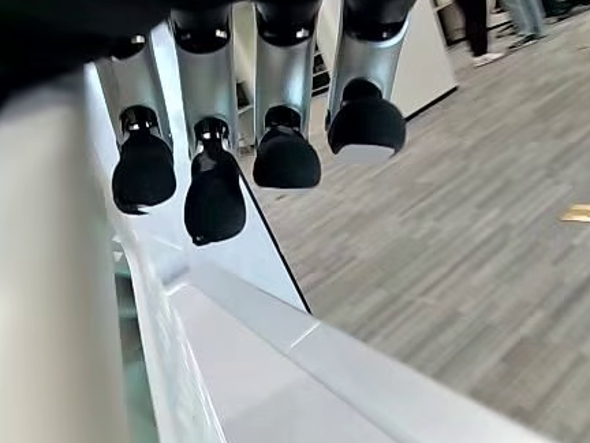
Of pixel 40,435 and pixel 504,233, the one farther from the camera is pixel 504,233.
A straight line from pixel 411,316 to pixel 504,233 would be 22 inches long.
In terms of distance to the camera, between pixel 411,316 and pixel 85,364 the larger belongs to pixel 411,316.
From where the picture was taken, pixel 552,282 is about 58 inches away.
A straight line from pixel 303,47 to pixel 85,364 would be 3 inches long.
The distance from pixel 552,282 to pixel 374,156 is 61 inches.
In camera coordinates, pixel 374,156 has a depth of 5 inches.
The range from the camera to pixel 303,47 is 4 inches.
